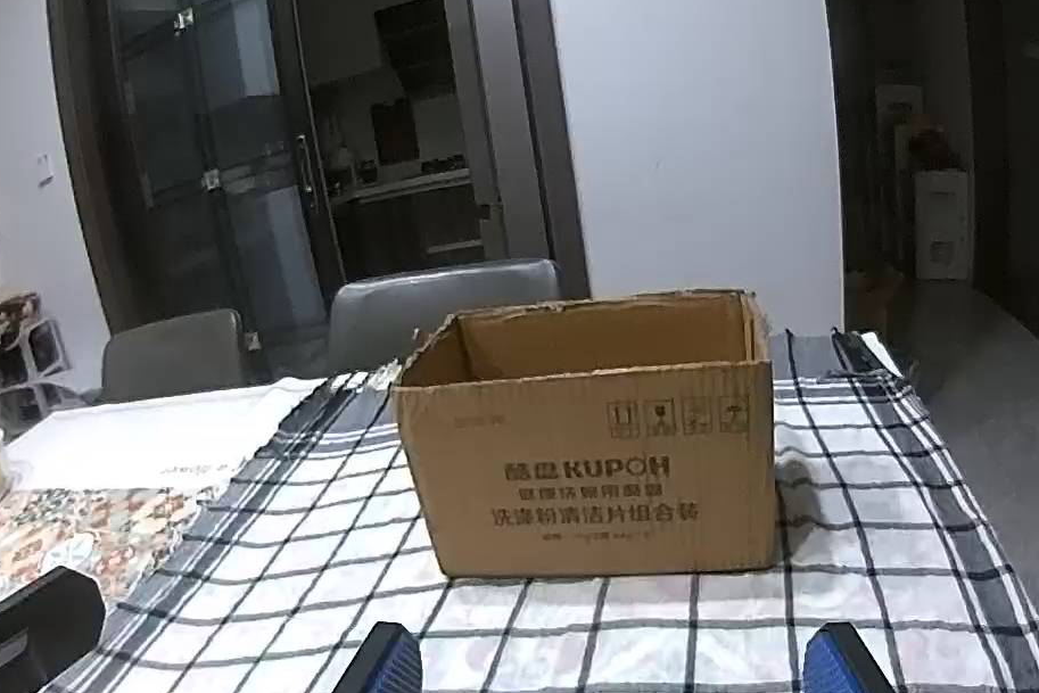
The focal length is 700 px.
### Estimate the cardboard box's real width, not how big it looks in the image.
22.5 cm

### What's the camera depth reading for the cardboard box?
41.3 cm

